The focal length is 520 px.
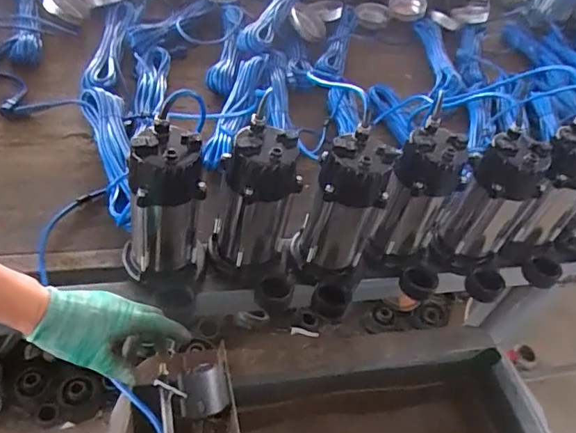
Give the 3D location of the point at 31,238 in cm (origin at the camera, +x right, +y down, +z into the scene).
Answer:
(-37.9, 3.2, 74.6)

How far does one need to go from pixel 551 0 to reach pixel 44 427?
172.5 cm

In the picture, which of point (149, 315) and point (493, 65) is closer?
point (149, 315)

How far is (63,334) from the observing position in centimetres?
52.9

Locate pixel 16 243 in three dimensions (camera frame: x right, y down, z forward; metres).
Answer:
(-0.402, 0.040, 0.745)

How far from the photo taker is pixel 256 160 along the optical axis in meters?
0.637

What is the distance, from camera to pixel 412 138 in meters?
0.722

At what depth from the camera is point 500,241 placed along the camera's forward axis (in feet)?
2.819

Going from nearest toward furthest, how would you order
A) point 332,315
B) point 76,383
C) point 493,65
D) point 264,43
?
1. point 332,315
2. point 264,43
3. point 493,65
4. point 76,383

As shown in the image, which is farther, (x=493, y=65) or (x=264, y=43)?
(x=493, y=65)

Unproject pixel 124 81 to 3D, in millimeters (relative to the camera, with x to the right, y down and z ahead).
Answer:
(-330, -271, 1029)

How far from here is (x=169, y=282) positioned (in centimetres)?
73.1

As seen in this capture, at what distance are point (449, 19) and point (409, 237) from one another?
753mm

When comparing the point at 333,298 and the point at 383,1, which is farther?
the point at 383,1

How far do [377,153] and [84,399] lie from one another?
1091 millimetres

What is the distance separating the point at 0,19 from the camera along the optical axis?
103.6 centimetres

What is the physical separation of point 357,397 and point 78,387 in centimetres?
85.7

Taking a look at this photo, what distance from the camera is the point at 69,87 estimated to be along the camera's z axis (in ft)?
3.215

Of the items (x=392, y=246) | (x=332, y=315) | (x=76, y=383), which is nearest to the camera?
(x=332, y=315)

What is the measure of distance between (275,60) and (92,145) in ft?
1.439

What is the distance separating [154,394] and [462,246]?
1.730 ft

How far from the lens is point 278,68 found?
43.35 inches

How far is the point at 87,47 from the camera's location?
107.6cm
